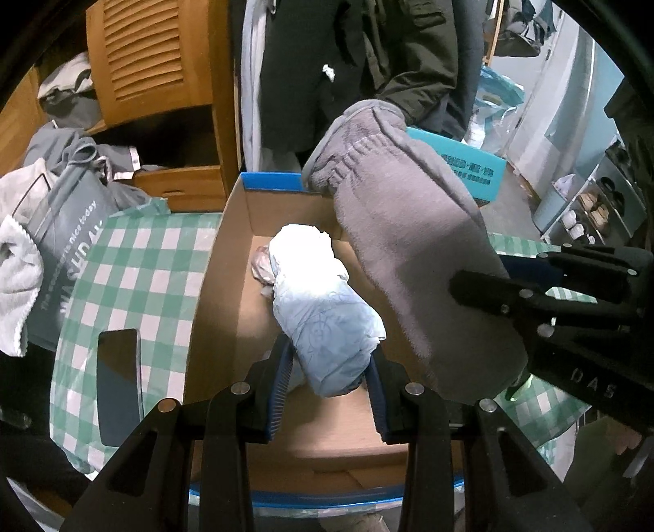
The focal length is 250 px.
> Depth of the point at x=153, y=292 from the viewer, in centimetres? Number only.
29.1
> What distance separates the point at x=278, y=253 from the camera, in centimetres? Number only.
12.9
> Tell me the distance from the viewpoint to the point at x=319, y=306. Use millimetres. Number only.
106
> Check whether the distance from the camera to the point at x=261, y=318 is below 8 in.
No.
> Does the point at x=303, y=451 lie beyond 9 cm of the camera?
Yes.
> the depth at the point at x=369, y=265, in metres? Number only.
0.147
